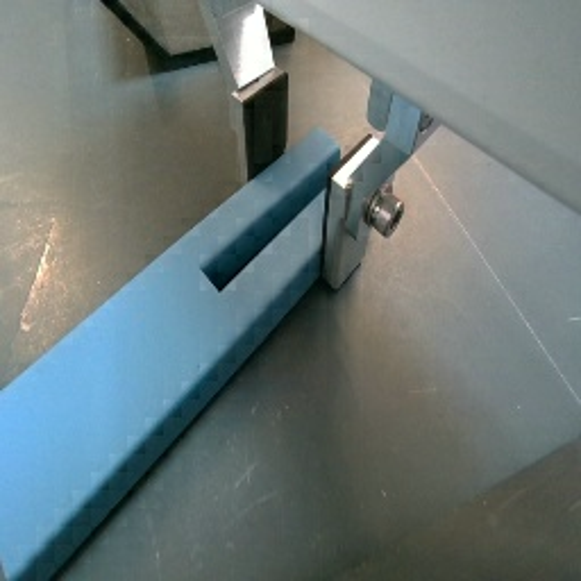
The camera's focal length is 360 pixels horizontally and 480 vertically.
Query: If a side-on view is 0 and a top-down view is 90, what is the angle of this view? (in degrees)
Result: 55 degrees
